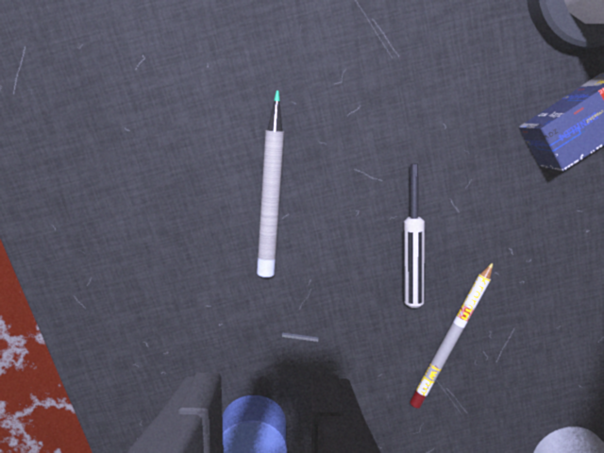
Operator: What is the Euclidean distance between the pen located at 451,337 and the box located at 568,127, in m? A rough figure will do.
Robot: 0.20 m.
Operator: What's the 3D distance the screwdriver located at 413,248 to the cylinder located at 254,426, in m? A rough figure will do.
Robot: 0.20 m.
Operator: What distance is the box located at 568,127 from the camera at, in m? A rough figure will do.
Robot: 0.35 m.
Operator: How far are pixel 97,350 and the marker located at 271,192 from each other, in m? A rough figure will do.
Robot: 0.21 m.
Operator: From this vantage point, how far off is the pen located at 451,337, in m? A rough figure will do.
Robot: 0.42 m.
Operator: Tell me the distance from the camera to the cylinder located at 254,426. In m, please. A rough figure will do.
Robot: 0.40 m.
